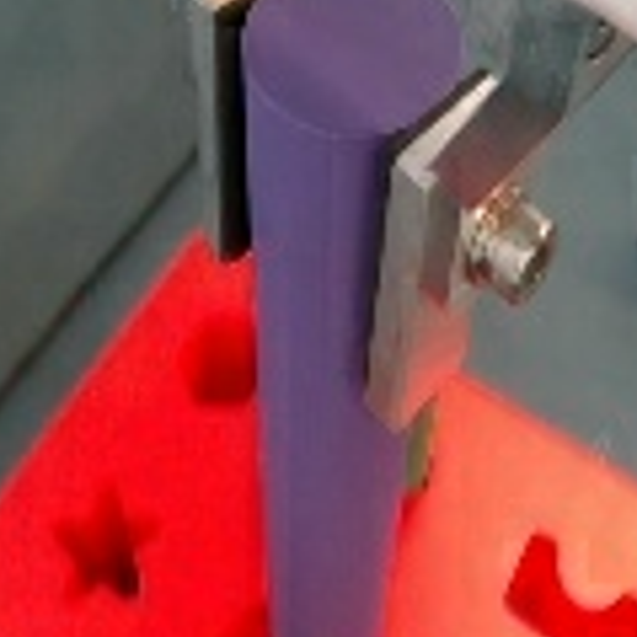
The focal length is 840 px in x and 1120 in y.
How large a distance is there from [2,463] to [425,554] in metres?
0.189

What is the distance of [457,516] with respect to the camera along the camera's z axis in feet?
0.942

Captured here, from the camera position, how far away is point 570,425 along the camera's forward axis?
0.368 m

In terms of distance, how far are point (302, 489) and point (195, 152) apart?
30.0cm

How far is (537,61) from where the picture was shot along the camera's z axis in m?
0.108

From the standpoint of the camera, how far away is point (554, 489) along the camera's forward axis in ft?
0.962

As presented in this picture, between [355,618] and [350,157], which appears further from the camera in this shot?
[355,618]

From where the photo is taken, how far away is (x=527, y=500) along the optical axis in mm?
291

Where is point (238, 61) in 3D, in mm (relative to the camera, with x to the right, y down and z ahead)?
(-13, -31, 140)

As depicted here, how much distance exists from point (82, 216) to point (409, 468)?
20.1cm

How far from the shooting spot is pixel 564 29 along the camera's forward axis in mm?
102

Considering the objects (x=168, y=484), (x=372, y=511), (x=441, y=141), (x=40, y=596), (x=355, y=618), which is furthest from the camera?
(x=168, y=484)

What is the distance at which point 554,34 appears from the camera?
10.4 centimetres

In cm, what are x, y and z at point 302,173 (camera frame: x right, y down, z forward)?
(-0.3, -1.5, 12.6)

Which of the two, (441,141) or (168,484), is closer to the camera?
(441,141)

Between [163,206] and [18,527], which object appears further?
[163,206]

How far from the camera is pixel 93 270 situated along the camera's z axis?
0.403 m

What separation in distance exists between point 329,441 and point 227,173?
4.3cm

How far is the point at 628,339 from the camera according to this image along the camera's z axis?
393 mm

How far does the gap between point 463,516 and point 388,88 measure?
0.182 metres

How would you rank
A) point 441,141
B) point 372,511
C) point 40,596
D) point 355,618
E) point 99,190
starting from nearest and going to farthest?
point 441,141 → point 372,511 → point 355,618 → point 40,596 → point 99,190

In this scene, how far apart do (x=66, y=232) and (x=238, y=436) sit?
0.471ft

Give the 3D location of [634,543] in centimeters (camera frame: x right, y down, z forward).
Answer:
(10.6, 5.7, 28.3)
